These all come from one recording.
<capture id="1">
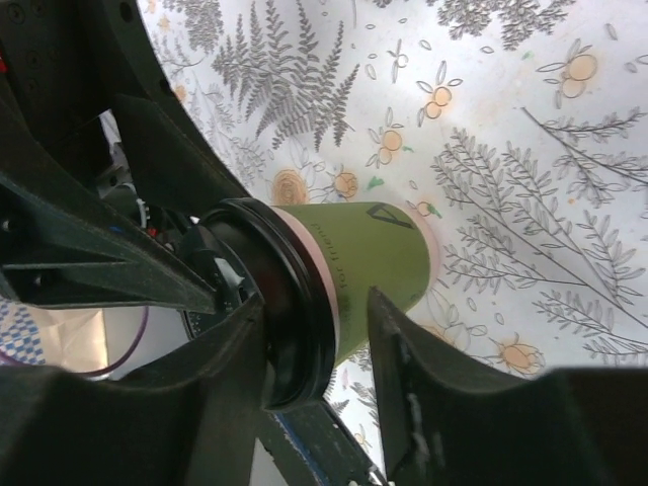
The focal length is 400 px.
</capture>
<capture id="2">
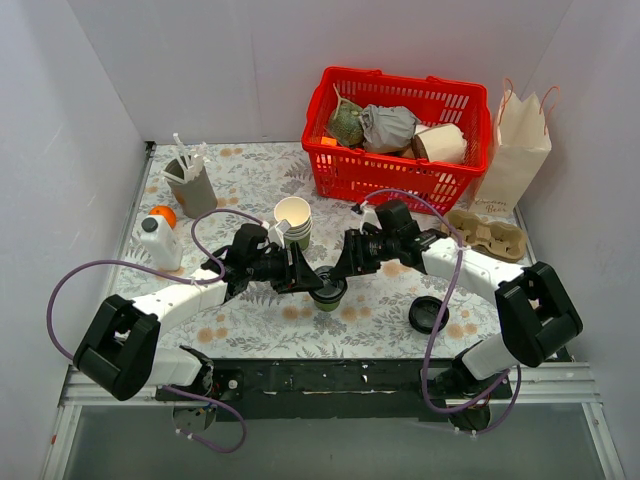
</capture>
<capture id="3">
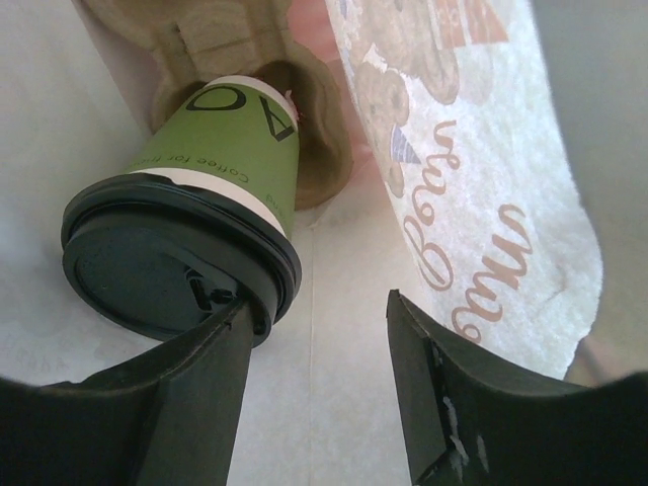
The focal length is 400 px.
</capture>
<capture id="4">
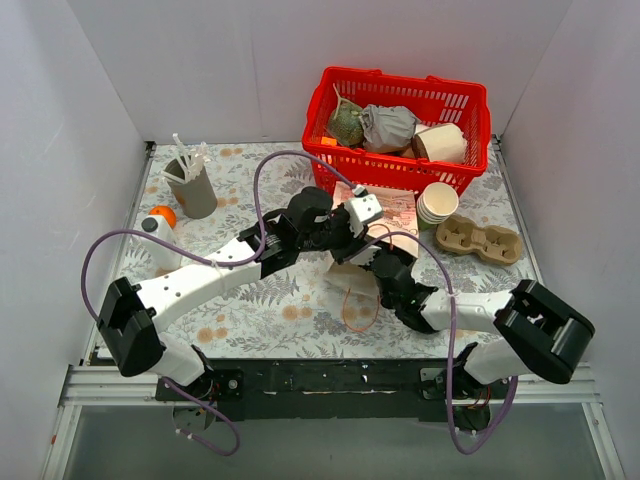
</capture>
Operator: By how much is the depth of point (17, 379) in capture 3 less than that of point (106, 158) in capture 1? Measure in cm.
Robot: 5.0 cm
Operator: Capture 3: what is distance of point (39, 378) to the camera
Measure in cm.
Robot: approximately 16.4 cm
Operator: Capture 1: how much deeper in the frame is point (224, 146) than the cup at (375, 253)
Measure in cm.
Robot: approximately 17.1 cm
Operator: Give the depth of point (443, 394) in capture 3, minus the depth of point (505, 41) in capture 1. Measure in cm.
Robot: -9.4 cm
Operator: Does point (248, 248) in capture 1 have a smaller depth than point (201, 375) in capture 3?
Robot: no
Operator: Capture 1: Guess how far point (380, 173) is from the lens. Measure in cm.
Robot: approximately 23.5 cm
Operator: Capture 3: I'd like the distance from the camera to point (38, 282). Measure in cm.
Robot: approximately 16.7 cm
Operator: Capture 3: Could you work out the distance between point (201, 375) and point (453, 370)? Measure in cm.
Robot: approximately 5.3 cm
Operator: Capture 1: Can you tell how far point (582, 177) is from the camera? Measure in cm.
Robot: approximately 16.4 cm
